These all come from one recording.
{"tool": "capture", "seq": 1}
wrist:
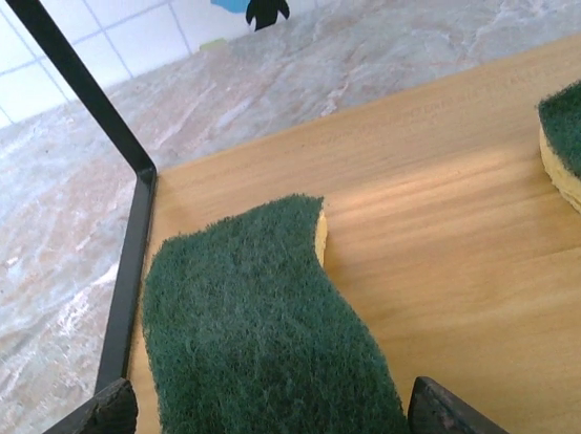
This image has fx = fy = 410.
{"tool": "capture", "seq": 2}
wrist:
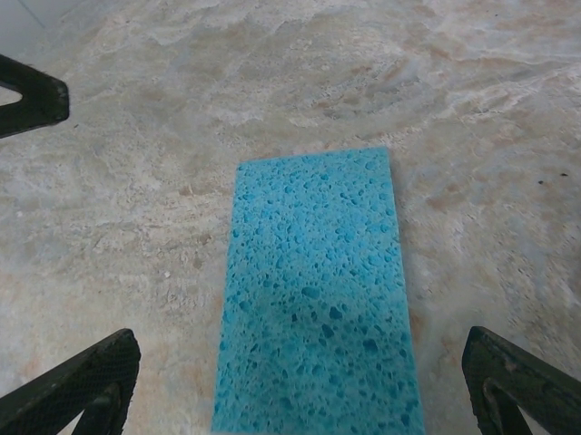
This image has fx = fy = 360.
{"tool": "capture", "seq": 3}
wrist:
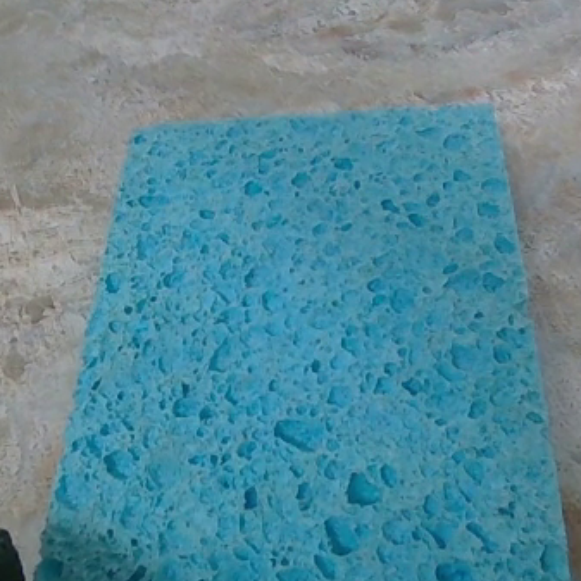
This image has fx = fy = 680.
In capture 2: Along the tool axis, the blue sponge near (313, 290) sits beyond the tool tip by 2 inches.
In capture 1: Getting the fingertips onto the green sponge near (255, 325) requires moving 0 inches left, 0 inches up and 1 inch forward.
